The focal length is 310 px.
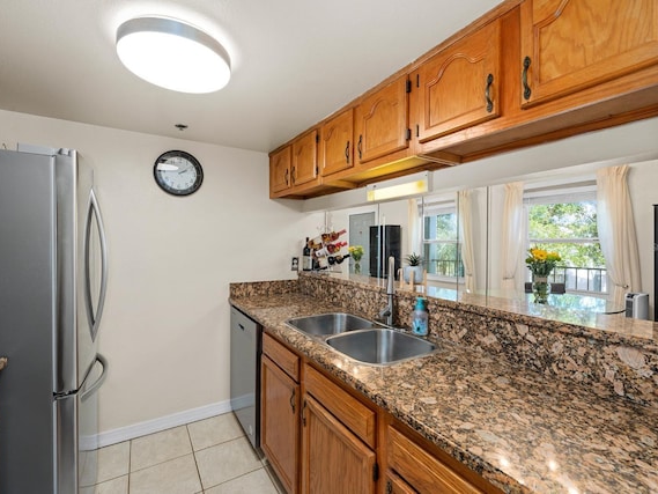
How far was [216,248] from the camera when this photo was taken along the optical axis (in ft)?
8.47

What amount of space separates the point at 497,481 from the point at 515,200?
1.22 meters

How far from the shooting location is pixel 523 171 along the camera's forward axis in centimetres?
130

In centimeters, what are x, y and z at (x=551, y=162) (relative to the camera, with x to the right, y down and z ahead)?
(86, -33, 122)

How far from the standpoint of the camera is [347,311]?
2.16 m

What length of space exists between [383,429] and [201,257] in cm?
200

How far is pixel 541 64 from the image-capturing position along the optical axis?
1000mm

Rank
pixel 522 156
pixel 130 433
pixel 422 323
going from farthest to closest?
pixel 130 433 > pixel 422 323 > pixel 522 156

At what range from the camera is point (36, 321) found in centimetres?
123

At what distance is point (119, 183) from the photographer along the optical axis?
221 centimetres

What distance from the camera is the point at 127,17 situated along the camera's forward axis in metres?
1.12

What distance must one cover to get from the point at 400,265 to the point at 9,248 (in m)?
1.96

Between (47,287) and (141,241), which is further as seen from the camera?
(141,241)

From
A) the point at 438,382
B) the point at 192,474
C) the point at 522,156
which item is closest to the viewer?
the point at 438,382

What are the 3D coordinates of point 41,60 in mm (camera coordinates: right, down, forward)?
(-1292, -835, 1371)

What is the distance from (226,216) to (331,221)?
35.9 inches

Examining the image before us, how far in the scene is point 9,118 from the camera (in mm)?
1877

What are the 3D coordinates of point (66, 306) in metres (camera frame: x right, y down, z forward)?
(-1.10, 0.25, 1.28)

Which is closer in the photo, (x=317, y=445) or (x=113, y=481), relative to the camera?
(x=317, y=445)

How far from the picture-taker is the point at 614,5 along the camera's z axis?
2.79ft

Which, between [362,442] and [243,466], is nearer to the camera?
[362,442]

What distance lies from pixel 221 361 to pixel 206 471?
82cm

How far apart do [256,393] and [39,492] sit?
1.03 meters
